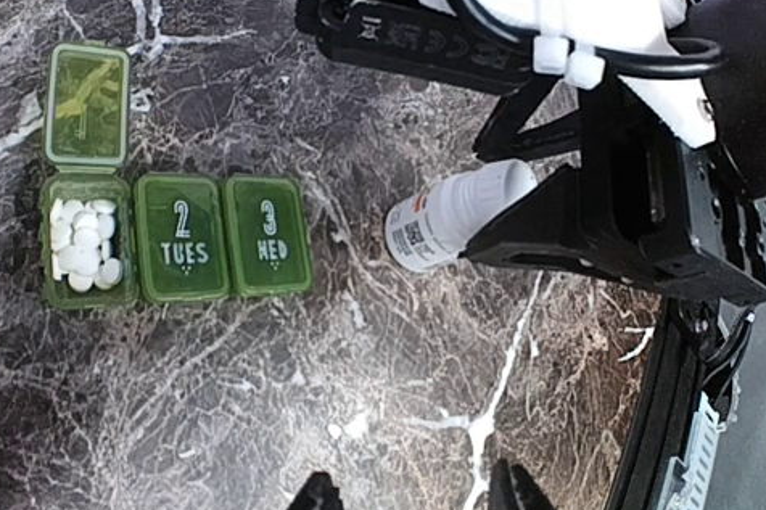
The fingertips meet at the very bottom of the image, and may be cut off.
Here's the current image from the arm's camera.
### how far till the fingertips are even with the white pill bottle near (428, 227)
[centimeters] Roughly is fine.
13 cm

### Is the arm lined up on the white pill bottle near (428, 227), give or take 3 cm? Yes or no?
yes

